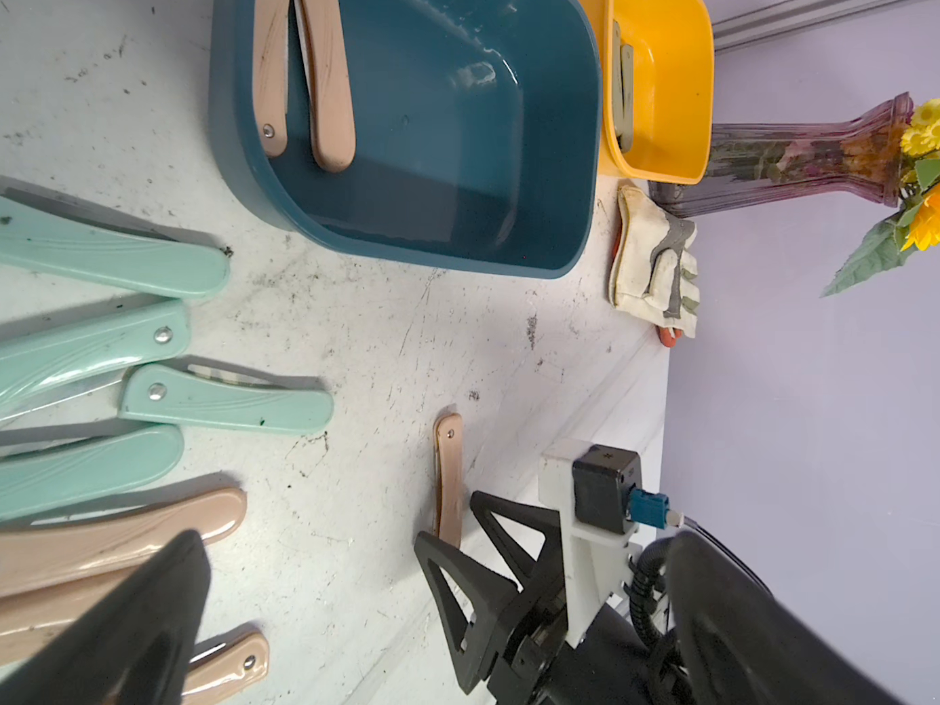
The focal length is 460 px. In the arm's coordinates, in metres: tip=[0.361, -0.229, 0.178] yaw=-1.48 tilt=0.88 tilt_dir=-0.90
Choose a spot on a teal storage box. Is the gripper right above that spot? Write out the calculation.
Teal storage box: pixel (464, 189)
Going straight down, the gripper lands at: (199, 413)
Error right in the picture ≈ 0.172 m
Error up in the picture ≈ 0.114 m
Picture right, in the arm's axes = (cos(yaw), sin(yaw)) = (cos(-1.48), sin(-1.48)) = (0.091, -0.996)
Picture up, in the arm's axes = (-sin(yaw), cos(yaw)) = (0.996, 0.091)
Move = error right × picture right + error up × picture up = 0.172 × (0.091, -0.996) + 0.114 × (0.996, 0.091) = (0.129, -0.161) m
Target = tip + move = (0.361, -0.229) + (0.129, -0.161) = (0.490, -0.390) m
Distance to move = √(0.129² + (-0.161)²) = 0.206 m
Lined up (within 0.02 m)? 0.206 ≥ 0.02, so no
